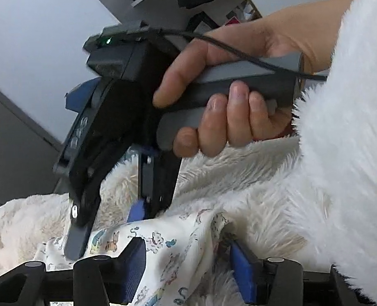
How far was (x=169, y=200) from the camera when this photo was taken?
0.255 meters

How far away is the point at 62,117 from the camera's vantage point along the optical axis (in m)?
2.289

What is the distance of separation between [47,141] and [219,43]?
2.538 meters

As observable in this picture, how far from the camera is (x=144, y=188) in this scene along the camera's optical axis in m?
0.249

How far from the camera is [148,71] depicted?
0.216 m

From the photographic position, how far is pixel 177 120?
0.736 ft

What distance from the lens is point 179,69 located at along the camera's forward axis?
210 mm

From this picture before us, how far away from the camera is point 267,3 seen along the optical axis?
92.1 cm

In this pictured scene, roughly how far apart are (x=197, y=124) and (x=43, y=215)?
0.390m

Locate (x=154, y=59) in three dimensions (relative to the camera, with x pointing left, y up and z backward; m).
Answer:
(0.025, 0.069, -0.218)

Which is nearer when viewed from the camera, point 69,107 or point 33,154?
point 69,107

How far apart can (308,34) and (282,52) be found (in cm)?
2.7

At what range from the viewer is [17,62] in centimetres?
193.5

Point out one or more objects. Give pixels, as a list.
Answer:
- shaggy cream fur blanket (6,231)
- cloth (157,251)

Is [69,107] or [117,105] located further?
[69,107]

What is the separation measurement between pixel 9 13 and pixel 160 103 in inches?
80.02

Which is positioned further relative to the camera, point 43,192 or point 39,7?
point 43,192

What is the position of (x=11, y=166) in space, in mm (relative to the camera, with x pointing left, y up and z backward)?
(1375, -85, -2127)
